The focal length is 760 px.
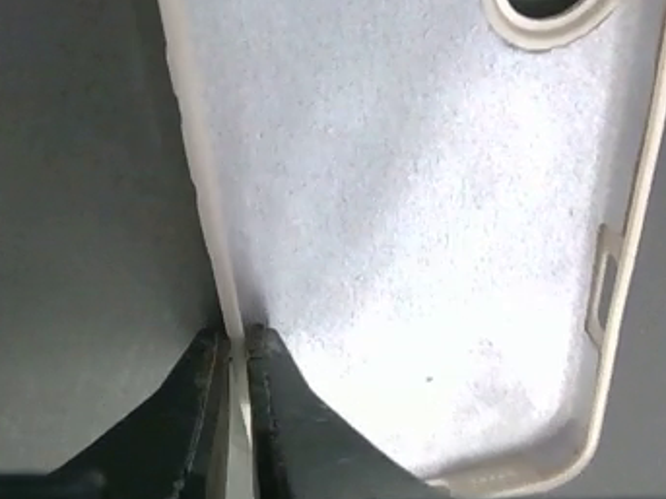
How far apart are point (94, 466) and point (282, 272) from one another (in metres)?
0.070

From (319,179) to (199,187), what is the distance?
0.071 ft

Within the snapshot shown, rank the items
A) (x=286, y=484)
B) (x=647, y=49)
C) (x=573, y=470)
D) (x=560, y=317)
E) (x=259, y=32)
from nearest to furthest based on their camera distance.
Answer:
(x=286, y=484)
(x=259, y=32)
(x=647, y=49)
(x=560, y=317)
(x=573, y=470)

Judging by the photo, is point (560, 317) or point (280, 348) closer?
point (280, 348)

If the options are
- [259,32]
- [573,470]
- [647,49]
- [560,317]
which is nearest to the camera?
[259,32]

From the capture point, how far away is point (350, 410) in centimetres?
16.9

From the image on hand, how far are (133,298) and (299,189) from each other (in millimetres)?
37

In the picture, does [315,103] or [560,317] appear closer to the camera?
[315,103]

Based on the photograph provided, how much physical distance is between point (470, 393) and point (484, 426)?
0.041 ft

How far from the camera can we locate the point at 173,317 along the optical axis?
0.143 m

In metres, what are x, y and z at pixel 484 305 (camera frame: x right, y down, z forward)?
(0.031, 0.012, 0.162)

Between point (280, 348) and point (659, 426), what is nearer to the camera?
point (280, 348)

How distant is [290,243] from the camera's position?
0.463ft

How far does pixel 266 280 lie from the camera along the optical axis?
144mm

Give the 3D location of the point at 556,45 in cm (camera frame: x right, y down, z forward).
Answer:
(3.7, -3.4, 13.2)

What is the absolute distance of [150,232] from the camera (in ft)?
0.429

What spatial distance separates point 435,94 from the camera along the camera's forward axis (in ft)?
0.432

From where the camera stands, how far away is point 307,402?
0.103m

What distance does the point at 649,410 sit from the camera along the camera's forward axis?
19.9 cm

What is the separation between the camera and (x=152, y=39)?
0.367 ft

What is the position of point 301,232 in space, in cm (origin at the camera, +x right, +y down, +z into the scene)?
(-0.6, -0.3, 14.1)

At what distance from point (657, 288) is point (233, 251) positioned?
0.094 m
